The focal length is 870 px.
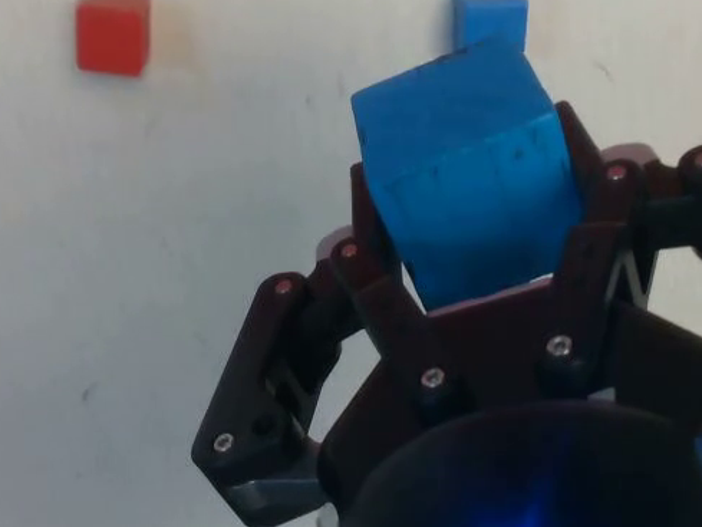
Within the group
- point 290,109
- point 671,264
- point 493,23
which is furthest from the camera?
point 671,264

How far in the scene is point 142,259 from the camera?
47.8cm

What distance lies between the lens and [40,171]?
44.8cm

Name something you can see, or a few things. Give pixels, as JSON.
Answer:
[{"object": "large blue block", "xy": [470, 167]}]

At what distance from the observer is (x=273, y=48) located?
42.4cm

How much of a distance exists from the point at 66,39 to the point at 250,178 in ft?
0.359

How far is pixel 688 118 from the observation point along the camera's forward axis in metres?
0.458

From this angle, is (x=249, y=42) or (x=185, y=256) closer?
(x=249, y=42)

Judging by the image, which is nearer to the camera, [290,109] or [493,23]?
[493,23]

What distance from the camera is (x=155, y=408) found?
1.738 ft

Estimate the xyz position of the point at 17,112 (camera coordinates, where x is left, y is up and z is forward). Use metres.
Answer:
(0.163, 0.074, 0.432)

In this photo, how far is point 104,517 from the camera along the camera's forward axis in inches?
22.52

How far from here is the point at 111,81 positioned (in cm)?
42.6

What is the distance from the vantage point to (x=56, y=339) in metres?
0.500

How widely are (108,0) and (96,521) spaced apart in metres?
0.344

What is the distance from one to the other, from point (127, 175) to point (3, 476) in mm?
227

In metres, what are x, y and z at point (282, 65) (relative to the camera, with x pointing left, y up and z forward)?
(0.034, 0.096, 0.428)

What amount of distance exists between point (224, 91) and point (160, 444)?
234 mm
